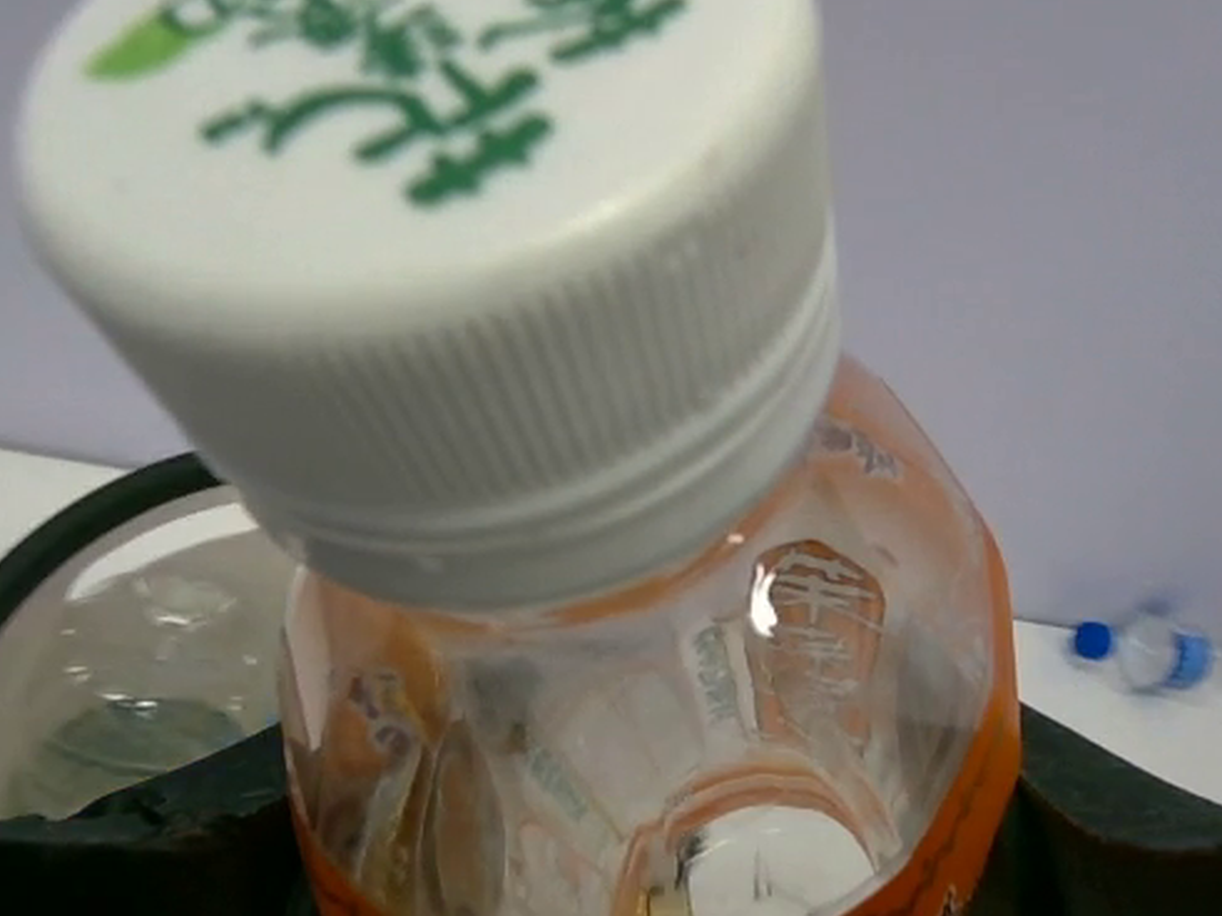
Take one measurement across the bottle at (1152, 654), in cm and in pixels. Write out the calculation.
Actual size ≈ 6.7 cm
Edges: (1152, 611), (1152, 693)
Apparent size = 693 - 611 = 82 px
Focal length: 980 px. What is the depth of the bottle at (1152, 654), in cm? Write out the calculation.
Depth = focal length · actual size / apparent size = 980 · 6.7 / 82 = 80.1 cm
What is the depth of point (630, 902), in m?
0.07
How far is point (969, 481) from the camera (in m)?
0.63
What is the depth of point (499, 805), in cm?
7.6
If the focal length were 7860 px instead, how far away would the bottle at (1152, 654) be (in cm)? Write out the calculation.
Depth = focal length · actual size / apparent size = 7860 · 6.7 / 82 = 642.2 cm
